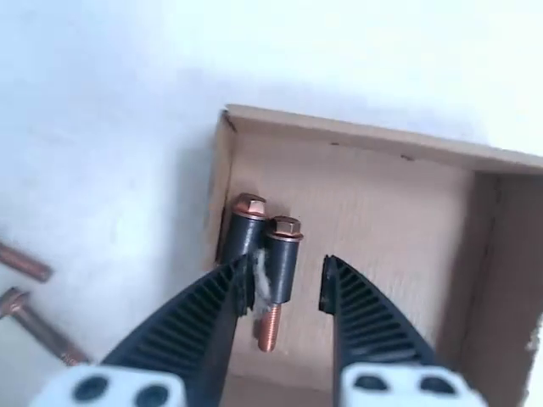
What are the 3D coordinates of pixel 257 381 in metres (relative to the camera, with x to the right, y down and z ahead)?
(-0.012, 0.103, 0.221)

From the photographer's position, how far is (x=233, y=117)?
0.159m

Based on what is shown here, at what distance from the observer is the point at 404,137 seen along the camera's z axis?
15.4 cm

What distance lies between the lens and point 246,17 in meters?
0.193

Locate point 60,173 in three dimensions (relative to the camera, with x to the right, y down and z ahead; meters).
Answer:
(-0.114, -0.016, 0.201)

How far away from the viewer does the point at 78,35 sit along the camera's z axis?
19.0 centimetres

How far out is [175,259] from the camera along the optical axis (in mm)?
212

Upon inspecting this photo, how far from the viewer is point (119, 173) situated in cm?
20.3

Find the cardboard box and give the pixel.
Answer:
(382, 145)

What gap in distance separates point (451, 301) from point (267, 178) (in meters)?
0.128

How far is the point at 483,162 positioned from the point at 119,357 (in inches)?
6.46

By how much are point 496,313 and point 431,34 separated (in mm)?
150

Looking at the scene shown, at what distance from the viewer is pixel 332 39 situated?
19.6cm

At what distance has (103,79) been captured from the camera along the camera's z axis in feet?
0.638

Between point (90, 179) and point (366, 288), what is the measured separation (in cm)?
16.0
